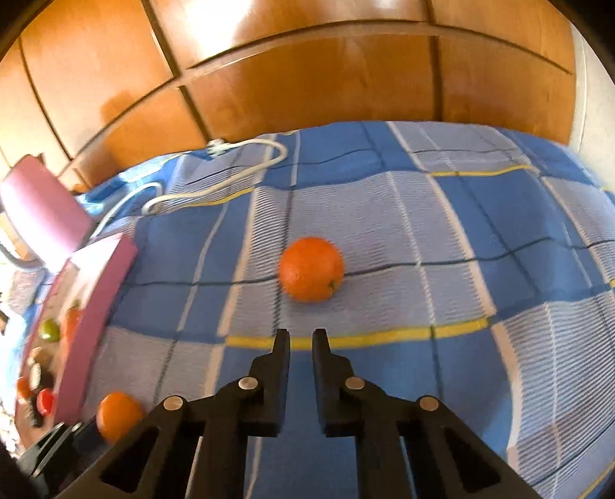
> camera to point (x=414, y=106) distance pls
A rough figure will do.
31cm
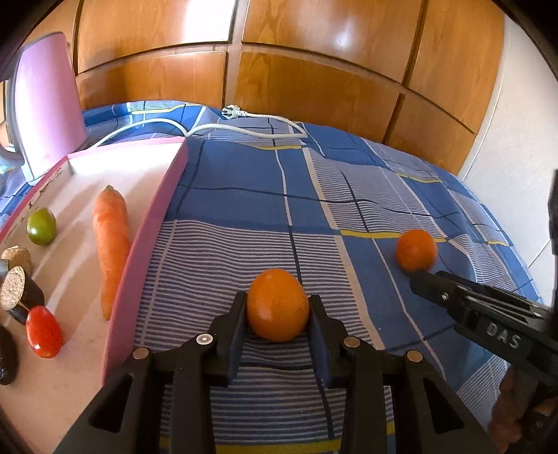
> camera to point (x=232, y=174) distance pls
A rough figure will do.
21cm
